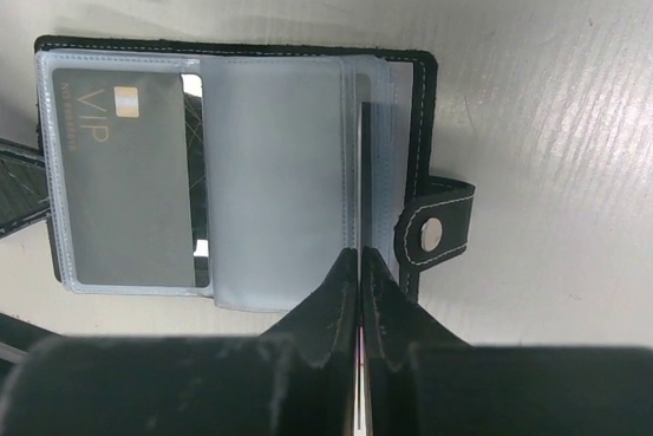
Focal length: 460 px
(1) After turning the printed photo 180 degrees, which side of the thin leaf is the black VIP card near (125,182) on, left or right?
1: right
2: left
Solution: 1
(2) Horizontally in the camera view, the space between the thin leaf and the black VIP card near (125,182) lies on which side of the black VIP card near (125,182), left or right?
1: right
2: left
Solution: 1
